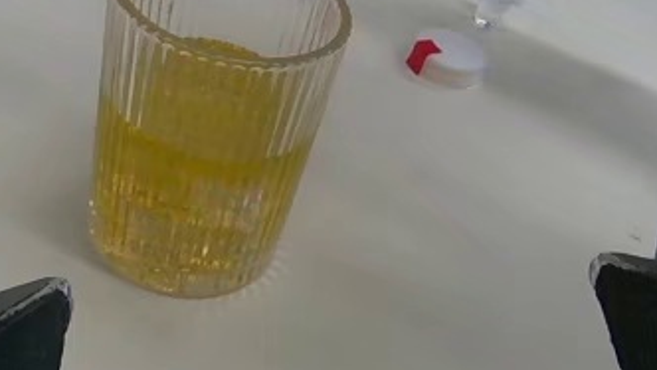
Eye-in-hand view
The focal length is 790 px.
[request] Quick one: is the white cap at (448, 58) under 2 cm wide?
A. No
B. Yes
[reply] A
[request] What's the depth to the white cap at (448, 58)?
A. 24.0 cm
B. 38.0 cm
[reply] B
